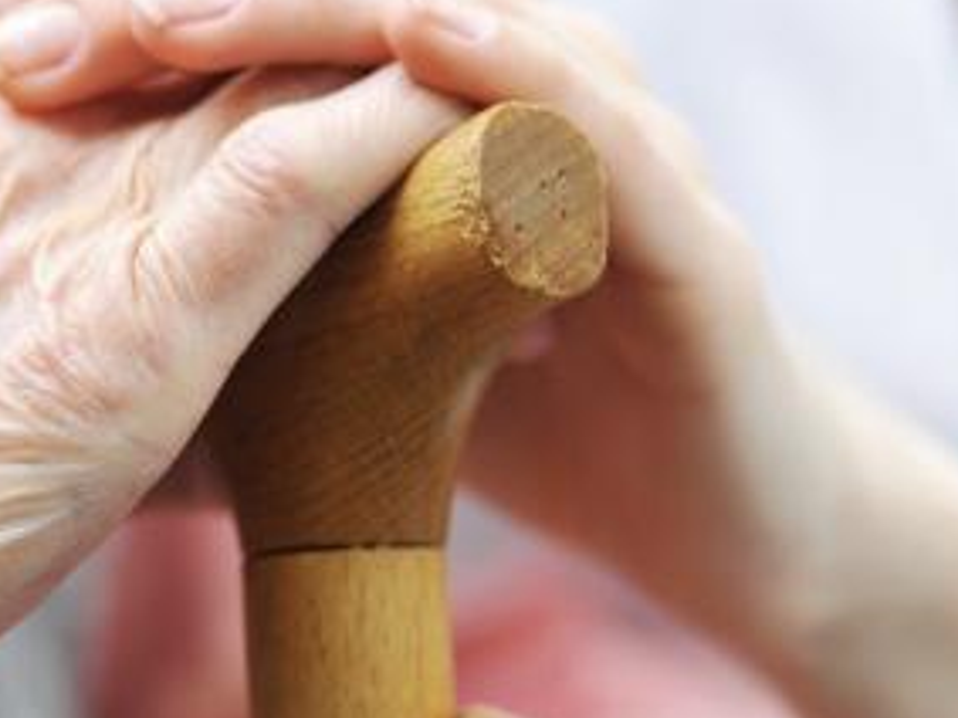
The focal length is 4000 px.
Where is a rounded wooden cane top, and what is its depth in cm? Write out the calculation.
Location: (407, 336)
Opposite edges: (245, 550), (570, 123)
Size in the image = √((570 − 245)² + (550 − 123)²) = 537 px
Real size ≈ 6.1 cm
Depth = focal length × real size ÷ size in the image = 4000 × 6.1 ÷ 537 = 45.4 cm
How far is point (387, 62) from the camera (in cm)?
46.7
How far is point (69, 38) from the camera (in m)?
0.479
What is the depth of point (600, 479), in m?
0.538
